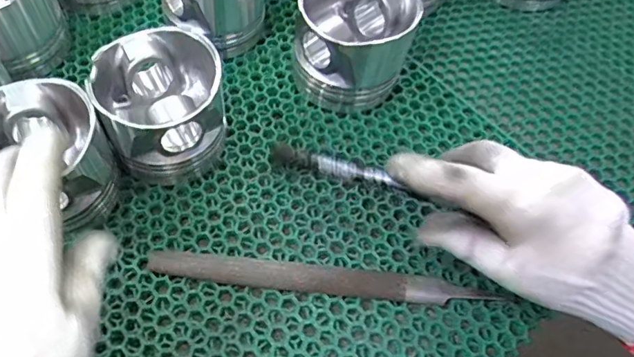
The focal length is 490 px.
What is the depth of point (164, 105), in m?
0.318
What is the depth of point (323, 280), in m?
0.328
